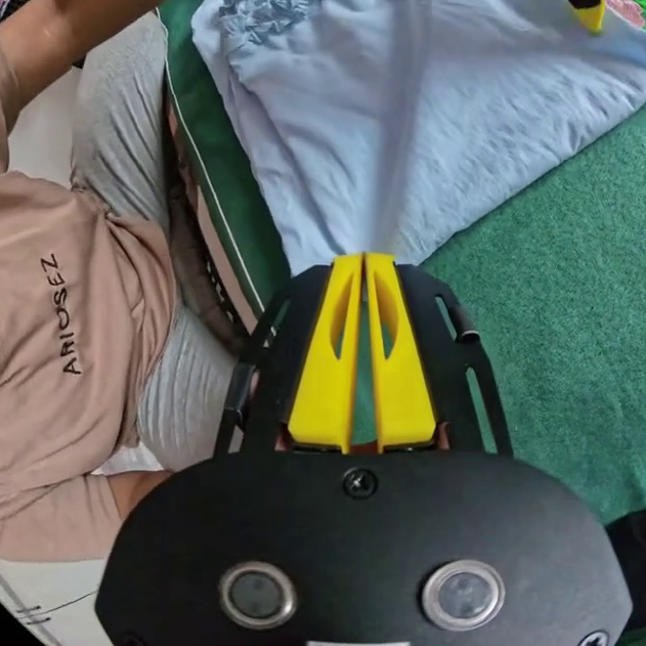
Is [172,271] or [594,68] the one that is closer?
[594,68]

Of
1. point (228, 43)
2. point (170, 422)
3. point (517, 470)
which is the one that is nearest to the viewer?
point (517, 470)

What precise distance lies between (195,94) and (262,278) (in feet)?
0.94

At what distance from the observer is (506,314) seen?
18.6cm

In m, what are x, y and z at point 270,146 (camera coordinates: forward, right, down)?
(0.244, -0.056, -0.165)

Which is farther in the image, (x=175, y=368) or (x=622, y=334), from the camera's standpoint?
(x=175, y=368)

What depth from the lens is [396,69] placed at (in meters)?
0.18

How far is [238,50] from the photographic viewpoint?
22.6 cm

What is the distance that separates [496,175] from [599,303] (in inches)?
4.98

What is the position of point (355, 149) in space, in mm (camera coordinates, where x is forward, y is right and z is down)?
(215, 24, -145)

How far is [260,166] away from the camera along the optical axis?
251 millimetres

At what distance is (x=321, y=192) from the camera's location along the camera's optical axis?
22.9 cm

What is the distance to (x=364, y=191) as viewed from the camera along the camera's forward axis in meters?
0.22

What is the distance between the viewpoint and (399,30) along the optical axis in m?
0.17

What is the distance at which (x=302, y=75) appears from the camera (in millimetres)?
218

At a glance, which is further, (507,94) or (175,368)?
(175,368)

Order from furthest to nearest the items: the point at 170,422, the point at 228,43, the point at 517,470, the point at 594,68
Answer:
1. the point at 170,422
2. the point at 228,43
3. the point at 594,68
4. the point at 517,470

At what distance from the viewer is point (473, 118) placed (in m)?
0.16

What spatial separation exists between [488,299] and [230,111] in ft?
1.06

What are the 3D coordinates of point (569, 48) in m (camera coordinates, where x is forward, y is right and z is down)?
(0.108, 0.205, -0.227)

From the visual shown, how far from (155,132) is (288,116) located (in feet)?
1.21

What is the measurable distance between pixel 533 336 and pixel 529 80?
0.21 metres

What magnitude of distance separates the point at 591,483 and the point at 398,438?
0.854ft
